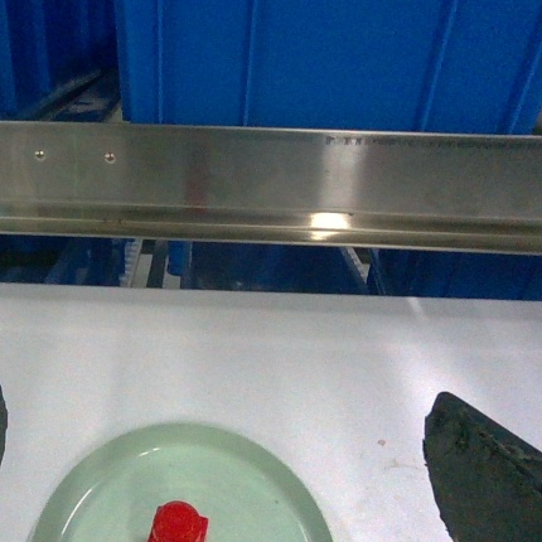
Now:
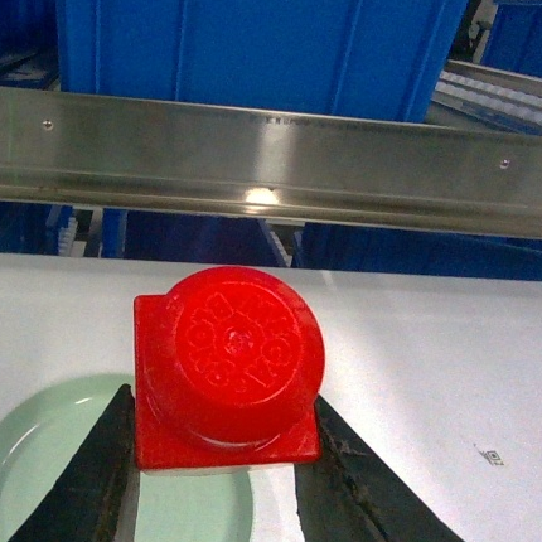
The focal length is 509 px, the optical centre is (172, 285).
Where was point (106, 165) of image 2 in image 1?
[171, 196]
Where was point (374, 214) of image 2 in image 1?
[471, 238]
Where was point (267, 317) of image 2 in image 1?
moved
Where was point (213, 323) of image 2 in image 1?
moved
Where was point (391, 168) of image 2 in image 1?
[491, 187]
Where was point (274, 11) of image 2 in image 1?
[353, 23]
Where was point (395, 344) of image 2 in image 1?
[499, 385]
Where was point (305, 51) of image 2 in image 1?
[389, 63]
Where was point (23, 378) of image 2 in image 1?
[88, 423]
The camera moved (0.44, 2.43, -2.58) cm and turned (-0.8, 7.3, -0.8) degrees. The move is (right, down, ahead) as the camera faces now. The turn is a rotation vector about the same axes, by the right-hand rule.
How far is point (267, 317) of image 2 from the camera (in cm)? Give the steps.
Same point in image 1: it moved, so can't triangulate
Estimated depth ≈ 7.9 cm
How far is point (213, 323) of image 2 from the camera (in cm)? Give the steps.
Same point in image 1: it moved, so can't triangulate
Estimated depth ≈ 7.8 cm
